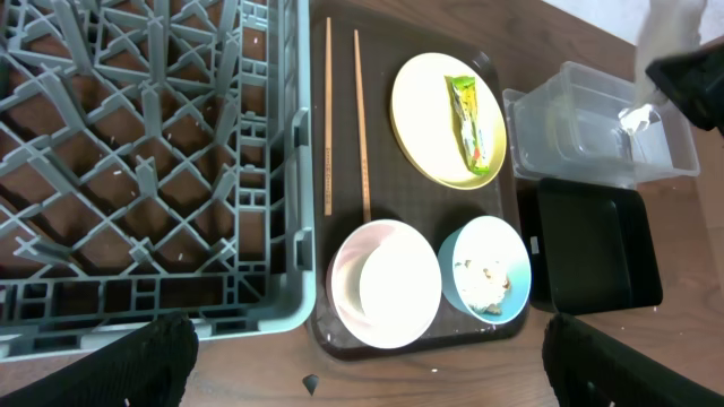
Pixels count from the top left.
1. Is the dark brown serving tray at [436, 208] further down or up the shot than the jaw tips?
In the shot, the dark brown serving tray at [436, 208] appears further up.
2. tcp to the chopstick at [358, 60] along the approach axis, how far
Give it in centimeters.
About 40.1 cm.
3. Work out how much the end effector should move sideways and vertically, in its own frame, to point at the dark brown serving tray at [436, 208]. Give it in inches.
It's 3.5 in right and 5.2 in down.
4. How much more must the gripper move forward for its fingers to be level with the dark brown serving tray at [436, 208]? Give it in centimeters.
33.4 cm more.
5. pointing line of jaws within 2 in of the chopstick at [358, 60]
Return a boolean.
True
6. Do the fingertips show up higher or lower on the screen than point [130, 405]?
In the image, the fingertips appear higher than point [130, 405].
